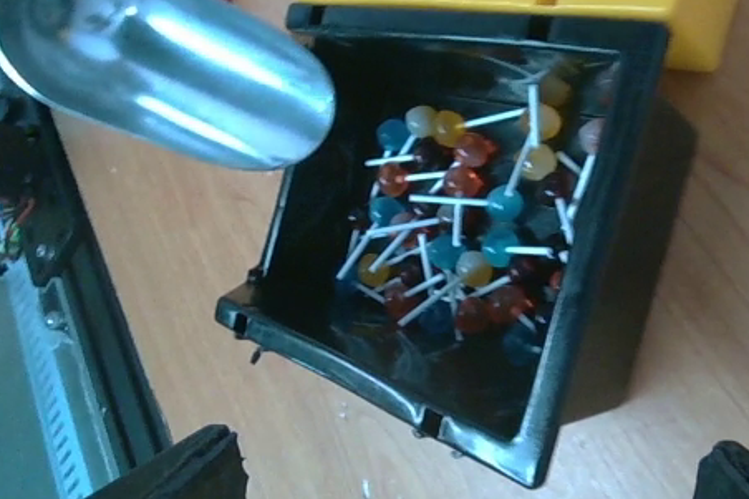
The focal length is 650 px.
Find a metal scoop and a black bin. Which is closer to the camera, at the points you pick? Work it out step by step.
Metal scoop: pixel (111, 40), depth ≈ 21.7 cm
Black bin: pixel (608, 65), depth ≈ 17.5 cm
Compare the depths: 17.5 < 21.7
Closer: black bin
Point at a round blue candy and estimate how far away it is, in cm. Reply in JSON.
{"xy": [502, 206], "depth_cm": 25.0}
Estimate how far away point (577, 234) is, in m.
0.164
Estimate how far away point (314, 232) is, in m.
0.291
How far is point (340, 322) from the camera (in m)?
0.241
